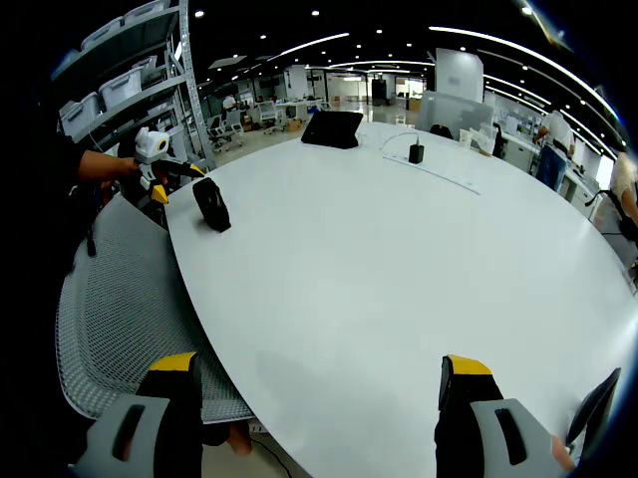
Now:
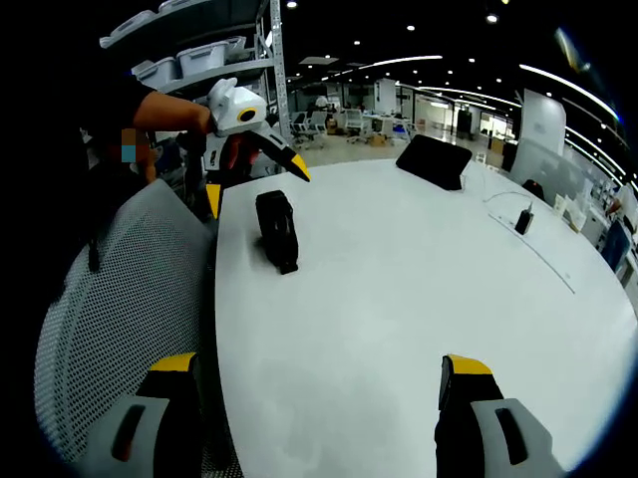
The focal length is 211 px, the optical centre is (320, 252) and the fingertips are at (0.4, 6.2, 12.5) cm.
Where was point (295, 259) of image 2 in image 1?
[228, 220]
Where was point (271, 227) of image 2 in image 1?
[206, 201]
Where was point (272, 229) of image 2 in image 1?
[207, 202]
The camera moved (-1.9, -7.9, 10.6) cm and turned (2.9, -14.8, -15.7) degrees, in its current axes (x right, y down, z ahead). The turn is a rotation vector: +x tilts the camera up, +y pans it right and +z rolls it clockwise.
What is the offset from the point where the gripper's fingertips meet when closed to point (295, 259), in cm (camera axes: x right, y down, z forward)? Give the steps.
Match in image 1: (228, 220)
Lens distortion: too large to triangulate
Depth ≈ 28.2 cm
Right of the camera = (x − centre x) × depth ÷ focal length = (295 − 320) × 28.2 ÷ 211 = -3.3 cm
Down from the camera = (y − centre y) × depth ÷ focal length = (259 − 252) × 28.2 ÷ 211 = 0.9 cm
Offset = (right, down, depth) − fingertips = (-3.3, 0.9, 28.2) − (0.4, 6.2, 12.5) = (-3.7, -5.3, 15.7) cm
Between the fingers? no
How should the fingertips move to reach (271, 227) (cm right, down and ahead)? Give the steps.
Match in image 1: (206, 201)
Lens distortion: too large to triangulate
Depth ≈ 27.2 cm
Right of the camera ≈ -6.5 cm
Down from the camera ≈ -3.3 cm
Offset = (right, down, depth) − fingertips = (-6.5, -3.3, 27.2) − (0.4, 6.2, 12.5) = (-6.9, -9.5, 14.7) cm
Between the fingers? no
